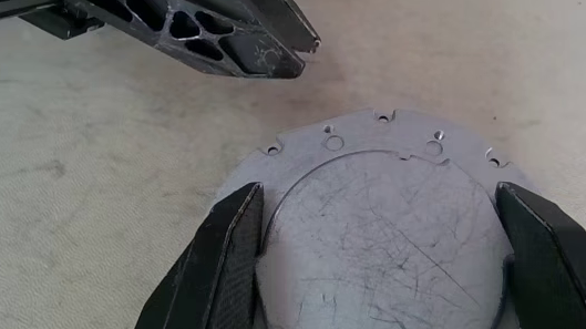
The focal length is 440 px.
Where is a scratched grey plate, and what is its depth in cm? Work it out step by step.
Position in the image: (388, 247)
Edge pixels: (259, 264), (508, 252)
Apparent size = sqrt((508 - 259)^2 + (264 - 252)^2) = 249 px
Physical size ≈ 5.4 cm
Depth = focal length * physical size / apparent size = 440 * 5.4 / 249 = 9.5 cm
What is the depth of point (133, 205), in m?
0.133
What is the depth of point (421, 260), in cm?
9.3
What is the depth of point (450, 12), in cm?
19.1
